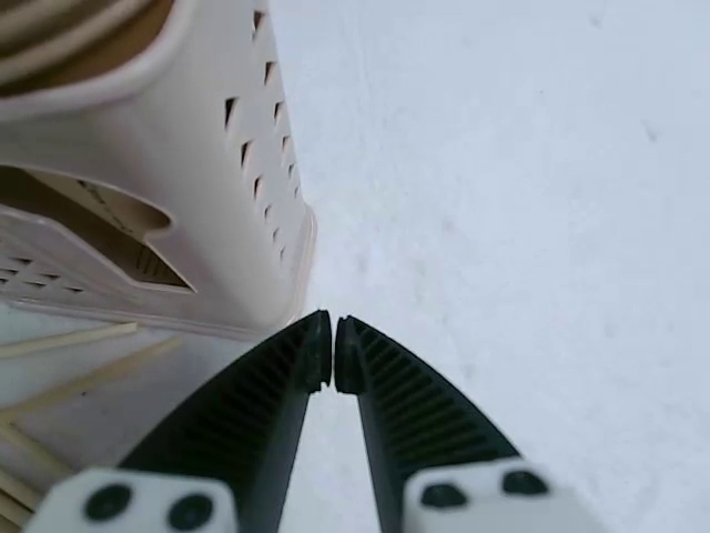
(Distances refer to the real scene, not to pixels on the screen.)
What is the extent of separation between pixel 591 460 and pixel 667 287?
85 mm

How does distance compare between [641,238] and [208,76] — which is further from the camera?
[641,238]

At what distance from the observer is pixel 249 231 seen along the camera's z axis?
14.2 cm

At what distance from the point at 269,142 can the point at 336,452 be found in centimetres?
12.7

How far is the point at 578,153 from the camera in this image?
252 millimetres

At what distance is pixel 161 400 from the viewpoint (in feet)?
0.703

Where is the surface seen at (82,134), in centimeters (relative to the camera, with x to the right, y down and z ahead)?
(-4.4, -2.1, 8.4)

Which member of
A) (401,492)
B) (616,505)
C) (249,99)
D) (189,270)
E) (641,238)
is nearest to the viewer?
(401,492)

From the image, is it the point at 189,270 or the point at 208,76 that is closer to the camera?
the point at 208,76

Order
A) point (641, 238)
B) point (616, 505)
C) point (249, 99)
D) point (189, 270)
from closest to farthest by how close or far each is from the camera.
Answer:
1. point (249, 99)
2. point (189, 270)
3. point (616, 505)
4. point (641, 238)

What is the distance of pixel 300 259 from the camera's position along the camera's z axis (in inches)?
8.77

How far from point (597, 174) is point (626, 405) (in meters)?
0.109

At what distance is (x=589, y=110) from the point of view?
26.2 cm

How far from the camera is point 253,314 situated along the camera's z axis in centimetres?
19.3

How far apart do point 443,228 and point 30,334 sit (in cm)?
19.6

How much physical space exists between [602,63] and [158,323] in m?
0.263

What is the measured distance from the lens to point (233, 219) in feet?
0.426

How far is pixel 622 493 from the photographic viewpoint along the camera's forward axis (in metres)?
0.194

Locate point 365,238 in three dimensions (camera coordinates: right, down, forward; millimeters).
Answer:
(8, -10, 239)

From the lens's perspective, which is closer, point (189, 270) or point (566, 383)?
point (189, 270)

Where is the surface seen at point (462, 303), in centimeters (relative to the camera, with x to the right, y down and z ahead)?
(5.1, 2.0, 22.5)

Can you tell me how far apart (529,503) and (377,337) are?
6.0 cm

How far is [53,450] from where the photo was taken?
0.209m
